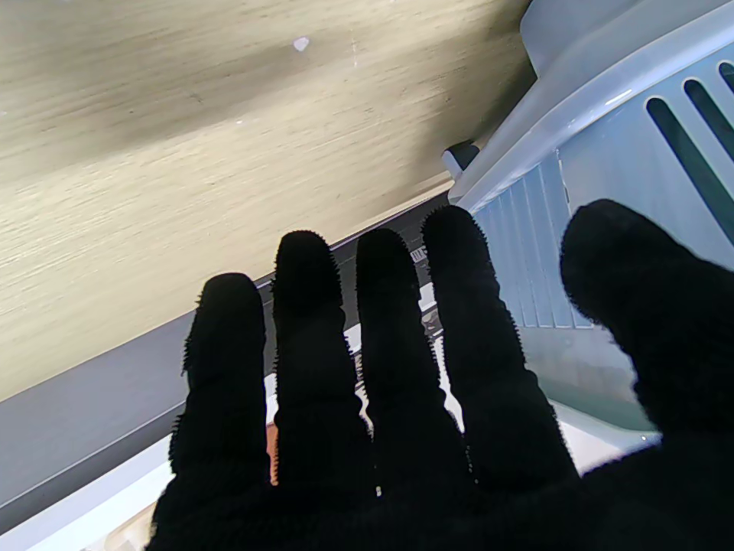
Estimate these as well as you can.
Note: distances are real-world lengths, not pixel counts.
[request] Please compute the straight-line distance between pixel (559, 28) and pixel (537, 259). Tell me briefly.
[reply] Straight-line distance, pixel (559, 28) to pixel (537, 259): 12.0 cm.
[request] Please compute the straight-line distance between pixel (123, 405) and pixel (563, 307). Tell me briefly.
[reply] Straight-line distance, pixel (123, 405) to pixel (563, 307): 48.2 cm.
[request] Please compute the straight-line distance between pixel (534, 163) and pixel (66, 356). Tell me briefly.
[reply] Straight-line distance, pixel (534, 163) to pixel (66, 356): 43.7 cm.
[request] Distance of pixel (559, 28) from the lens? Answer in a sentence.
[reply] From the viewpoint of this photo, pixel (559, 28) is 18.9 cm away.
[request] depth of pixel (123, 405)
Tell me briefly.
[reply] Pixel (123, 405) has a depth from the camera of 48.9 cm.
